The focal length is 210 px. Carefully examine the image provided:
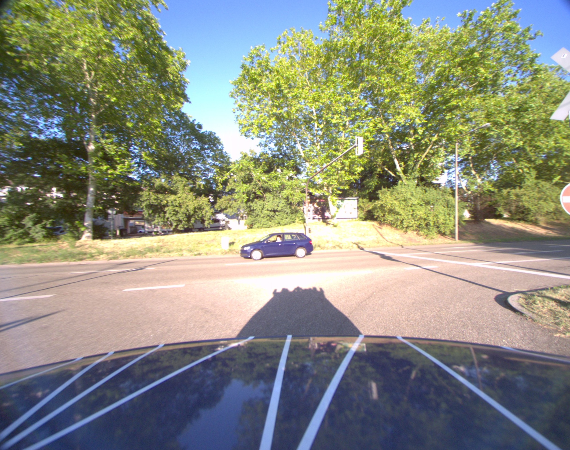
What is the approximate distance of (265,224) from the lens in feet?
82.5

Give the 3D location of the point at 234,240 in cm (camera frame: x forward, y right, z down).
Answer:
(1743, -406, 129)

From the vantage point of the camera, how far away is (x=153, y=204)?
1941 centimetres

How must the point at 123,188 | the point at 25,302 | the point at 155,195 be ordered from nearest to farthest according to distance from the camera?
the point at 25,302, the point at 155,195, the point at 123,188

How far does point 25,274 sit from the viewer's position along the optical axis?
9556mm

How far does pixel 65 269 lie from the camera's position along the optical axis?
1058cm

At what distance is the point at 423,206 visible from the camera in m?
21.0

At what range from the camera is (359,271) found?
8.17 meters

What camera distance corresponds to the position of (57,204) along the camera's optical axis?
60.0ft

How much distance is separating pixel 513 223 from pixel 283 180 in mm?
31175

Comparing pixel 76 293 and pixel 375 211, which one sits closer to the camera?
pixel 76 293

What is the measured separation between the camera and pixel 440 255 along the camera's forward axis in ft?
39.6

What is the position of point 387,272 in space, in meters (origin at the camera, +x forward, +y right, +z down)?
(7.96, 3.89, 1.79)

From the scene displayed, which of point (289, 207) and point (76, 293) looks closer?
point (76, 293)

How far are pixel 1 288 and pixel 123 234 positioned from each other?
35830 millimetres

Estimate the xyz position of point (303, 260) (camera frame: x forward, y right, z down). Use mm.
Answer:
(11461, 1016, 1941)

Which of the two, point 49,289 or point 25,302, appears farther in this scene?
point 49,289

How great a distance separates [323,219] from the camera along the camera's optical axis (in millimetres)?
27790

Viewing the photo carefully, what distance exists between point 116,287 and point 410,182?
2628cm

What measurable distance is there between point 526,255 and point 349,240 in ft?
34.8

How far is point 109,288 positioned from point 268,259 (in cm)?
745

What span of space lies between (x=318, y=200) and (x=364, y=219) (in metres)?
6.97

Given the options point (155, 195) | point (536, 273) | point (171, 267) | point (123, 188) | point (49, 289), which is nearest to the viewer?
point (49, 289)
